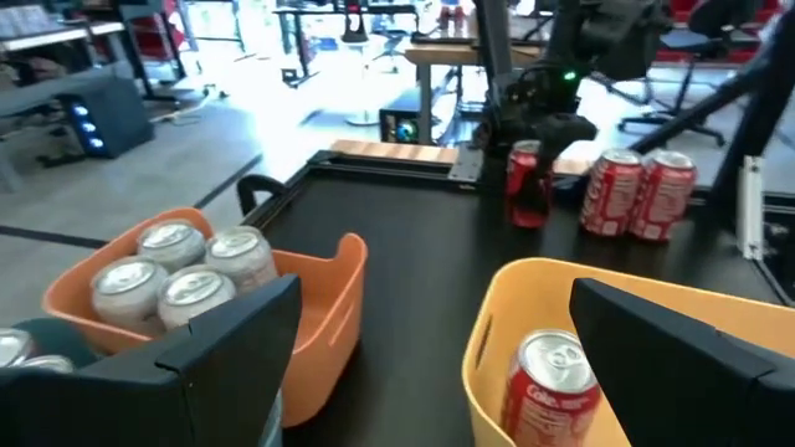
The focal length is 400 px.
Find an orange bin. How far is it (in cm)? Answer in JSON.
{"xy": [332, 277], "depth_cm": 48.9}
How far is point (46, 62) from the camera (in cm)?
294.0
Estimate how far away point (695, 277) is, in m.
0.538
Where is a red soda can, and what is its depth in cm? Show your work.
Position in the image: (616, 171)
Edges: (601, 235), (622, 149)
Size in pixels = √((622 - 601)² + (235 - 149)²) = 89 px
True size ≈ 13.0 cm
Distance from the camera = focal length × true size / size in pixels = 400 × 13.0 / 89 = 58.4 cm
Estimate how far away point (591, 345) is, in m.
0.097
